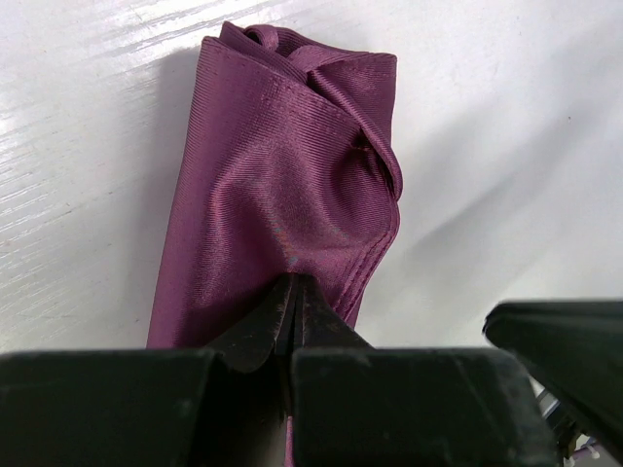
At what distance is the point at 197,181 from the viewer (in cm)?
11.0

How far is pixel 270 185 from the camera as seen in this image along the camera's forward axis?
118 millimetres

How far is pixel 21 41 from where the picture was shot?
3.61 inches

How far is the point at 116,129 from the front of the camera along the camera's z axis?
0.352 feet

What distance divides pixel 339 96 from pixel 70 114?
0.076 meters

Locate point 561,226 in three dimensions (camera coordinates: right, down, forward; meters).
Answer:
(0.171, -0.009, 0.261)

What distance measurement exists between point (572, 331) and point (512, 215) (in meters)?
0.121

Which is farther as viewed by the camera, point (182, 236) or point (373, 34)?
point (373, 34)

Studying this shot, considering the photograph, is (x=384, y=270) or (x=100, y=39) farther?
(x=384, y=270)

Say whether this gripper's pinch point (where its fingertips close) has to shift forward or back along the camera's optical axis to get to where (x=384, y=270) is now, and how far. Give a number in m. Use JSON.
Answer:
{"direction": "forward", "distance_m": 0.033}

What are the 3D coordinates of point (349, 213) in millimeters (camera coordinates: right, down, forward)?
(13, -9, 135)

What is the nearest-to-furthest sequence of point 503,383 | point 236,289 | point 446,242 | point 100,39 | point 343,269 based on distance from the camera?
point 503,383 → point 100,39 → point 236,289 → point 343,269 → point 446,242

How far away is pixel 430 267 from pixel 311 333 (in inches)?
5.11

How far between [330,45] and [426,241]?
10.4 cm

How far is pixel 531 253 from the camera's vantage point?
25.0cm

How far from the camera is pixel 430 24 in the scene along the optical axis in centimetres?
15.3

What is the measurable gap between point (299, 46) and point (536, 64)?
0.146 m

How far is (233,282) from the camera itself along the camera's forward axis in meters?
0.121

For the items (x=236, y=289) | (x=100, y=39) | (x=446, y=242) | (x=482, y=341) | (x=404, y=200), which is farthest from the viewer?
(x=482, y=341)

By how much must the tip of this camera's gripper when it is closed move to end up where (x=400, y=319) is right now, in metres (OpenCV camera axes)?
(0.051, 0.026, 0.051)

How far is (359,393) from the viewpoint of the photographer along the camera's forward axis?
0.031 meters

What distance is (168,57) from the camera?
109 millimetres

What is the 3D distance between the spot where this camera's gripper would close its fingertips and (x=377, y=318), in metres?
0.060

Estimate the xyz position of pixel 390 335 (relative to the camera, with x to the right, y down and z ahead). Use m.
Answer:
(0.040, 0.051, 0.200)

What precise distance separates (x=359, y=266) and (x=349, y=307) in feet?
0.064

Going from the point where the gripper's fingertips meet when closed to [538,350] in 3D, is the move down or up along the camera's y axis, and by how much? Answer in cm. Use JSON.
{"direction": "down", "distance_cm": 2.1}

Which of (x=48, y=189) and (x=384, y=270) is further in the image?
(x=384, y=270)
